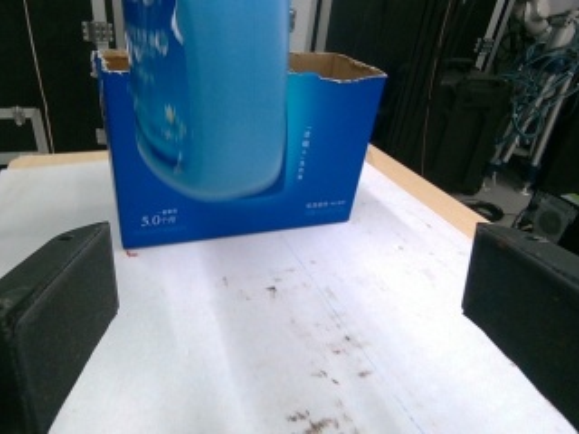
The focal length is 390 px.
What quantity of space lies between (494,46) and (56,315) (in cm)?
268.8

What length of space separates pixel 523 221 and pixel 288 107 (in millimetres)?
1490

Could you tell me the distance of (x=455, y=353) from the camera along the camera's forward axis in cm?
30.6

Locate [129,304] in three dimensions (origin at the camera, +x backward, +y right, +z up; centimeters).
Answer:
(-30.4, -12.8, -7.0)

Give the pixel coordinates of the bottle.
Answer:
[214,100]

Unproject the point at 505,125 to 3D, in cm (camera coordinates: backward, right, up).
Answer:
(-211.1, 109.8, 46.8)

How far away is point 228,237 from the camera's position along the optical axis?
1.311 feet

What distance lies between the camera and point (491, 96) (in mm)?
1857

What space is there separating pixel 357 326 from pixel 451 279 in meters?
0.123

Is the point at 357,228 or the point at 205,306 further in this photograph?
the point at 357,228

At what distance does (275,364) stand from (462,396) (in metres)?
0.126

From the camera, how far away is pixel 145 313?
29.8 cm

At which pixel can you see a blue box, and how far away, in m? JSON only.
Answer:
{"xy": [322, 154], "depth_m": 0.390}

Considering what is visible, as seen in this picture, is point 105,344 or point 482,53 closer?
point 105,344

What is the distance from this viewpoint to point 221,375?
26.2 cm

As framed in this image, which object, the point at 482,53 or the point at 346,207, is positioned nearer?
the point at 346,207

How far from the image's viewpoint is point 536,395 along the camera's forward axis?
11.16 inches

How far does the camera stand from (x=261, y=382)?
26.1cm

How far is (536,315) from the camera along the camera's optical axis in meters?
0.079
